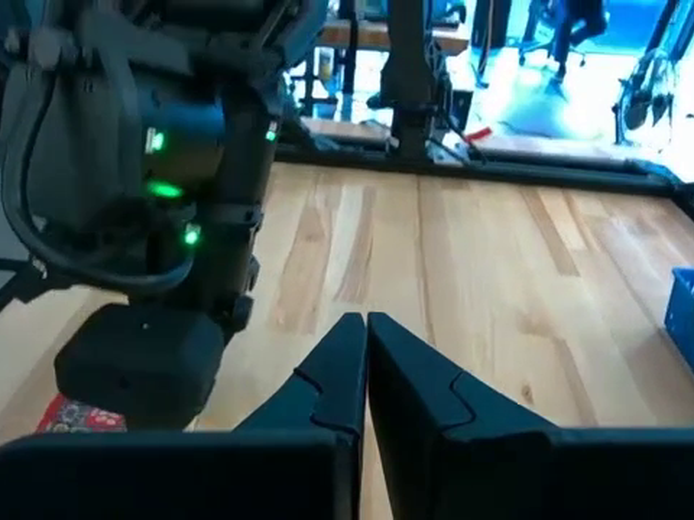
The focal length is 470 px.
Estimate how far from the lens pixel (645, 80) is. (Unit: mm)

2999 mm.

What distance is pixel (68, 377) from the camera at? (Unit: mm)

184 mm.

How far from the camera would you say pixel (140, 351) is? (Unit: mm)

188 mm.

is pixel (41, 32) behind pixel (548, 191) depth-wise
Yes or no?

No.

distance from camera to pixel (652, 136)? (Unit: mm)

2944 mm.

